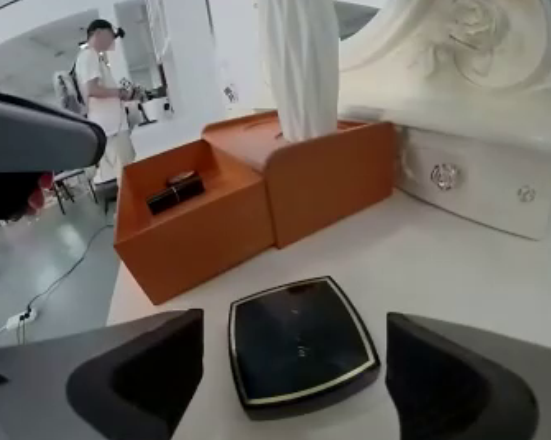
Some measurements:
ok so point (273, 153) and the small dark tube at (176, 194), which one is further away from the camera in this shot the small dark tube at (176, 194)
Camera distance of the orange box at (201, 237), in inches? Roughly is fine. 7 inches
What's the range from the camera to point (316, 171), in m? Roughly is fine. 0.19 metres
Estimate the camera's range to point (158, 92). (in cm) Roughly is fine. 234 centimetres
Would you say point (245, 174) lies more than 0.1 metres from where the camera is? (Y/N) Y
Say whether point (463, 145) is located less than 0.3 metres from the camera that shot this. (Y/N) Y
